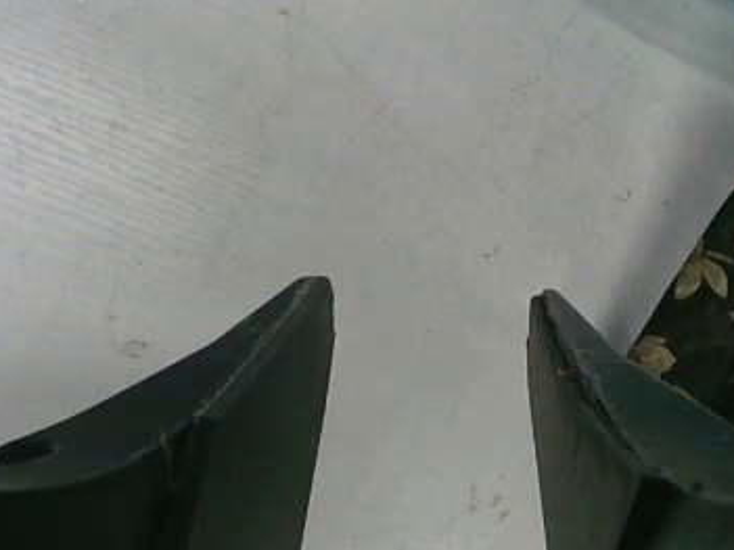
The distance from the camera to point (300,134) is 306 millimetres.
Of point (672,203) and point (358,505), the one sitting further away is point (672,203).
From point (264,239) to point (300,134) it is 41 millimetres.
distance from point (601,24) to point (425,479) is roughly 216 millimetres
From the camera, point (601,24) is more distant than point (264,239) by 62 millimetres.
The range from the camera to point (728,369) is 340 millimetres.
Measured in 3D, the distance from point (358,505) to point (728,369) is 164 millimetres.
